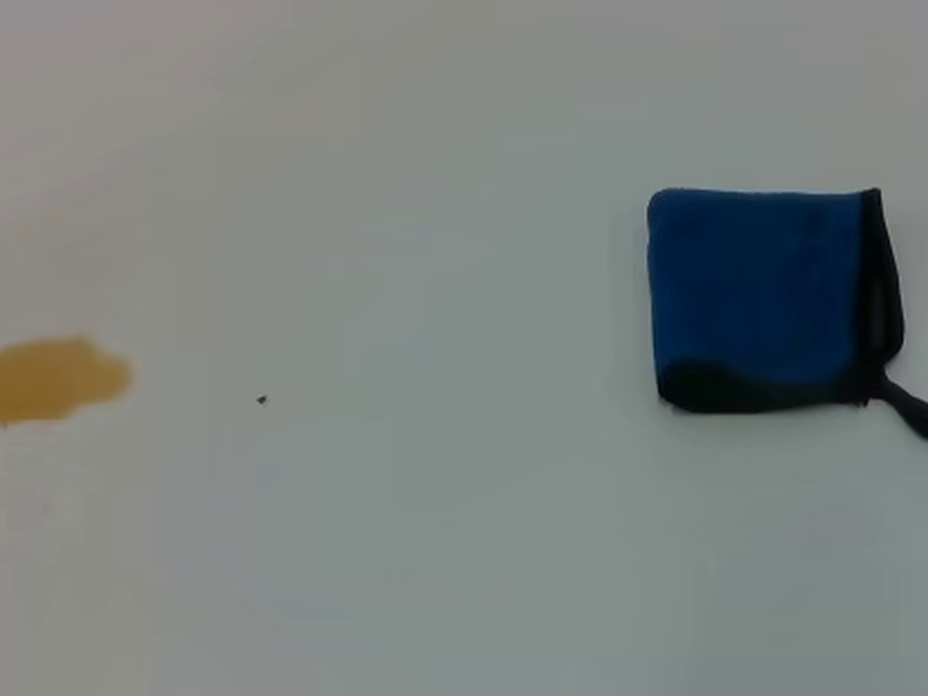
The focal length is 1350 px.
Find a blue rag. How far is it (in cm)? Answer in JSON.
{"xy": [768, 297], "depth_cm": 59.7}
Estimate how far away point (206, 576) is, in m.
0.55
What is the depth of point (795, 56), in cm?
70.0
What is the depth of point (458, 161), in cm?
66.4
